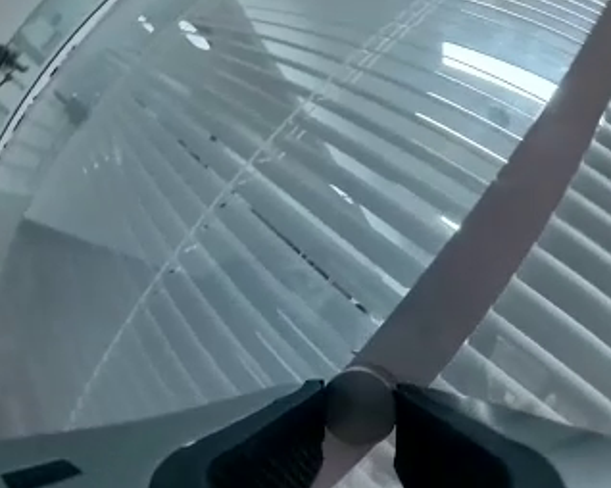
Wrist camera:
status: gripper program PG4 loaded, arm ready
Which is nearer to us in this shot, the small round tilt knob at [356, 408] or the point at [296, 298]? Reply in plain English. The small round tilt knob at [356, 408] is closer to the camera.
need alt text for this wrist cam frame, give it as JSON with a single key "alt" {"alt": "Wrist camera view of dark gripper fingers at a round grey knob-like piece, with a long diagonal bar and pale slatted lines behind"}
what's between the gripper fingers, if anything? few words a round, grey knob-like piece
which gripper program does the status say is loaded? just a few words program PG4
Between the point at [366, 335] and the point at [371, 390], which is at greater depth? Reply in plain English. Looks like the point at [366, 335].
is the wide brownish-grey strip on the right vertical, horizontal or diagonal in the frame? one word diagonal
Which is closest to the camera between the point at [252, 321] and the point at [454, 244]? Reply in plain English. The point at [454, 244] is the nearer one.
